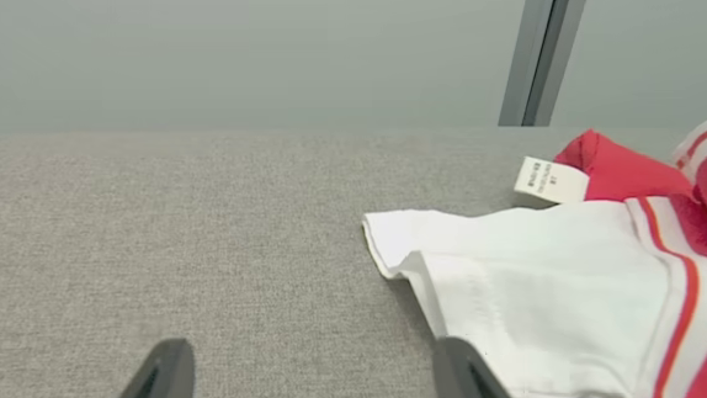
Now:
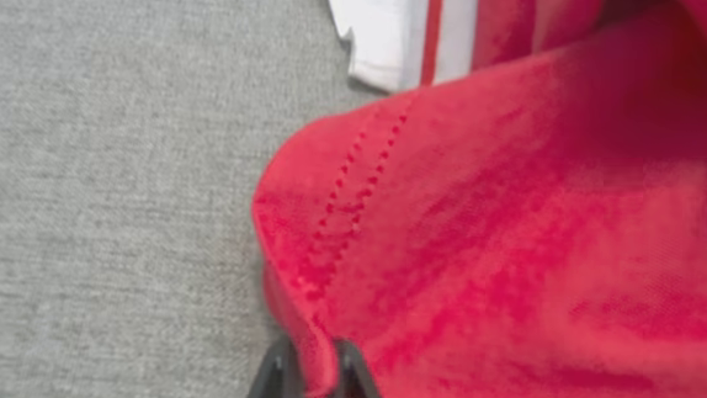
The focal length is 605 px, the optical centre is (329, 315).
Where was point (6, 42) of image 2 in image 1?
[11, 367]
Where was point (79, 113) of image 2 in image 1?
out of view
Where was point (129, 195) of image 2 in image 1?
out of view
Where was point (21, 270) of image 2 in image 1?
out of view
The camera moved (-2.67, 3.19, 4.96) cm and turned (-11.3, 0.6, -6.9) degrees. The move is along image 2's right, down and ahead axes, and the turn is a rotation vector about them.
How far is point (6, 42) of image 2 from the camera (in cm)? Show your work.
In image 1: (11, 367)
Lens distortion: small
Without the rotation = (11, 367) rotated by (11.3, -0.6, 6.9) degrees = (3, 208)
Parallax in y = 208 - 42 = 166 px
Pixels from centre = 208 - 315 = -107 px
Depth = (focal length × move down - pixels from centre × move ahead) / parallax = (605 × 3.19 - (-107) × 4.96) / 166 = (1929.95 - (-530.72)) / 166 = 2460.67 / 166 = 14.8 cm
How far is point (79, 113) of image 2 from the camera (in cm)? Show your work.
In image 1: out of view, so can't triangulate
Estimated depth ≈ 12.9 cm
